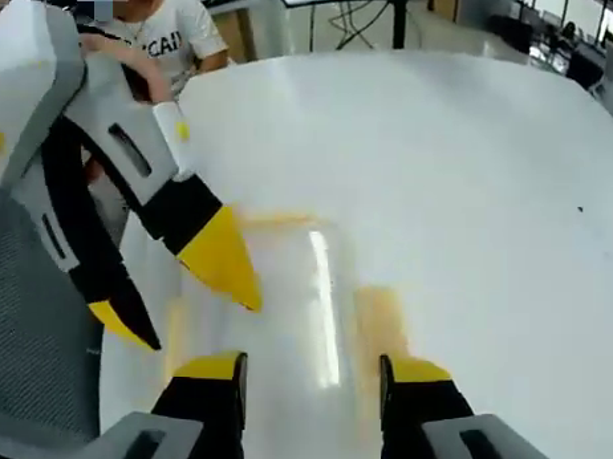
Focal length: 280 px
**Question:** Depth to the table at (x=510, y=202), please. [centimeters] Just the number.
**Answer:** 26.2

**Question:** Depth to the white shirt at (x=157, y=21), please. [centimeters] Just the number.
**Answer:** 54.1

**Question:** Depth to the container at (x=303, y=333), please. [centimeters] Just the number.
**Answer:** 21.0

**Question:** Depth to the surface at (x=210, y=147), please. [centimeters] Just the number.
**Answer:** 35.9

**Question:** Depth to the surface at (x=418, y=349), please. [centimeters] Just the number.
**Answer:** 19.3

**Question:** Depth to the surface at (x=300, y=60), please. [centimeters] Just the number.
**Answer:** 51.6

